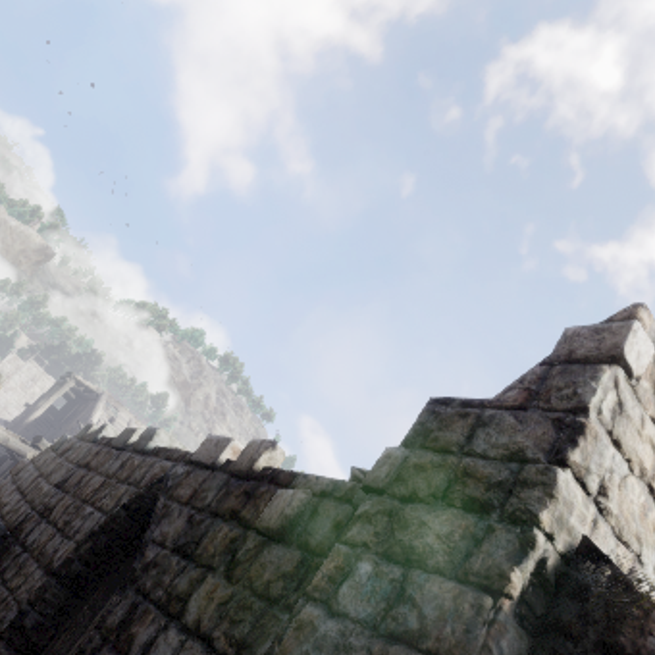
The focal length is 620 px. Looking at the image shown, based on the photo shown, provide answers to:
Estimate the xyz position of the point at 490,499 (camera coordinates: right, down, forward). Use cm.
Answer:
(87, 90, 332)

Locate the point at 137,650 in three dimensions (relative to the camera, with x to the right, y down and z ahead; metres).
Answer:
(-1.46, 2.49, 5.12)

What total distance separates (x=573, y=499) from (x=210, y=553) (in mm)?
3336

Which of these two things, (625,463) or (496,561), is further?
(625,463)

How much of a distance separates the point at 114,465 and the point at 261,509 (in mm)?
4178

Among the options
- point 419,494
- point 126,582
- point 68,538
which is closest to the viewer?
point 419,494

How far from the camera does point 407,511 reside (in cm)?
368

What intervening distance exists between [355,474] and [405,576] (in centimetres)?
168

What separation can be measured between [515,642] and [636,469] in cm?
125

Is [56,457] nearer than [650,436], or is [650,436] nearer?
[650,436]

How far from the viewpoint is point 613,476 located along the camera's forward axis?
3.35m

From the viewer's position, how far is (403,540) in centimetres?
352

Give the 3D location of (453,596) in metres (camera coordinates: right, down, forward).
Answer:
(0.61, 1.26, 3.03)

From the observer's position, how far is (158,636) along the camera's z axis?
5052mm

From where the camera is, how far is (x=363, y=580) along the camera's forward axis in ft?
11.5

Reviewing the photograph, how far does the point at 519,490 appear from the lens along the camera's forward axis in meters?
3.24

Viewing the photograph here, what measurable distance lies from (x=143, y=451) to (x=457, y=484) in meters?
5.65

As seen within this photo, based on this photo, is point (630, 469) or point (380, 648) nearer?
point (380, 648)

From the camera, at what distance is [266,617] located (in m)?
4.35

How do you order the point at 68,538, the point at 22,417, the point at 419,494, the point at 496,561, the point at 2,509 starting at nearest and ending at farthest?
1. the point at 496,561
2. the point at 419,494
3. the point at 68,538
4. the point at 2,509
5. the point at 22,417

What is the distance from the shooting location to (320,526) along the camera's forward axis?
467cm

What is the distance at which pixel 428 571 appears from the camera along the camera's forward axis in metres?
3.24

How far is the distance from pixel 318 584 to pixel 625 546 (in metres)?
1.70
